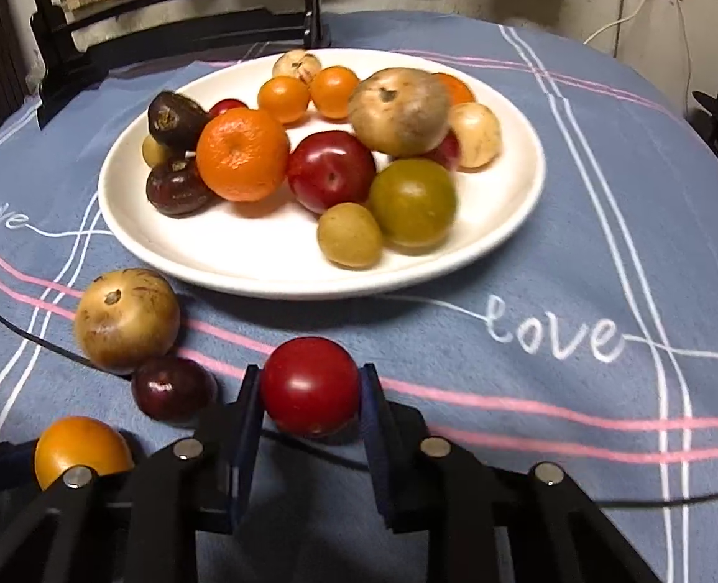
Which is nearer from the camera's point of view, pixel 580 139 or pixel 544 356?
pixel 544 356

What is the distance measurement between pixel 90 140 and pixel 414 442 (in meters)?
0.322

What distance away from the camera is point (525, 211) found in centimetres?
14.8

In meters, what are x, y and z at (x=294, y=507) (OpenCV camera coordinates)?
(-0.019, 0.072, 0.111)

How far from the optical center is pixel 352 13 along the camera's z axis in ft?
1.456

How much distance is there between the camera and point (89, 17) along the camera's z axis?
277mm

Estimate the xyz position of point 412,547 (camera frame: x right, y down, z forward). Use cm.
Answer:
(2.0, 8.2, 10.3)

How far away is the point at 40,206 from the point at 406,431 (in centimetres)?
29.1

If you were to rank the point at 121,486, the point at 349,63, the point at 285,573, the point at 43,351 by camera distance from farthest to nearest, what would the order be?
the point at 349,63 → the point at 43,351 → the point at 285,573 → the point at 121,486

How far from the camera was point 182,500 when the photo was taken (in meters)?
0.061

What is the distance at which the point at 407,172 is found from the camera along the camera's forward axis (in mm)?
150

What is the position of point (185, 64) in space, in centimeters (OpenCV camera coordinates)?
(-19.6, -26.8, 35.7)

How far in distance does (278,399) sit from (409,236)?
8.5cm

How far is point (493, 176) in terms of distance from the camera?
200 millimetres

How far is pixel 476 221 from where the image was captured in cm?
17.7

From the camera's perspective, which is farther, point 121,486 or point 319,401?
point 319,401

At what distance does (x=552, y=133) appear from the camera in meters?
0.234

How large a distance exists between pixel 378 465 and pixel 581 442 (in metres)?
0.088

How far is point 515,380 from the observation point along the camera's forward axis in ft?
0.447

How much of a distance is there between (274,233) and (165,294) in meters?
0.064

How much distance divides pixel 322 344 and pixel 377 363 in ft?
0.123

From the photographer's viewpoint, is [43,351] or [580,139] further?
[580,139]

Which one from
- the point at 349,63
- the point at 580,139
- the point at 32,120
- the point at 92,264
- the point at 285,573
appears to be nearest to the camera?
the point at 285,573
